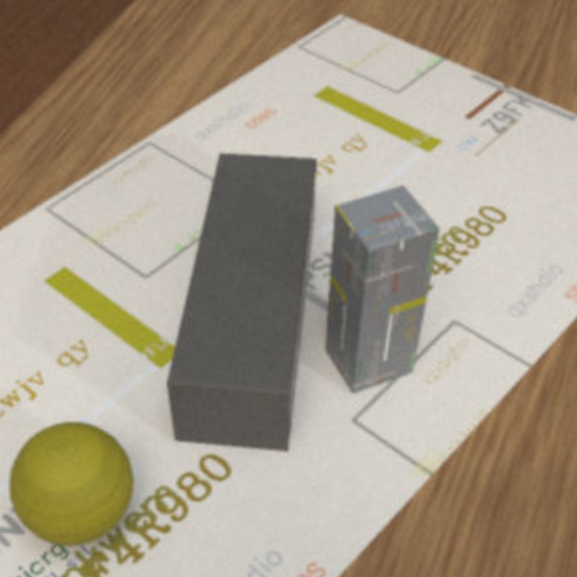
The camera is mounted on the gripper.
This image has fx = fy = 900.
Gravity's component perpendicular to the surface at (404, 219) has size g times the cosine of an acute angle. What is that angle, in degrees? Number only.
0

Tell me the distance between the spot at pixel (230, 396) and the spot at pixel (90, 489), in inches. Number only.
2.4

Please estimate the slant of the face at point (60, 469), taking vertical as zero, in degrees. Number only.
70

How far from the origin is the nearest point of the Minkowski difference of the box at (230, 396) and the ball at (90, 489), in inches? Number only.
0.9

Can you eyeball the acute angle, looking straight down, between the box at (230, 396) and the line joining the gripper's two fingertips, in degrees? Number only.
82

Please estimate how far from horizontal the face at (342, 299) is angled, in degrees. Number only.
90

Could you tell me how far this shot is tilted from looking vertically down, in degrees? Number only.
44

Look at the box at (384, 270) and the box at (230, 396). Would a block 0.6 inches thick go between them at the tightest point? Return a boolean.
False

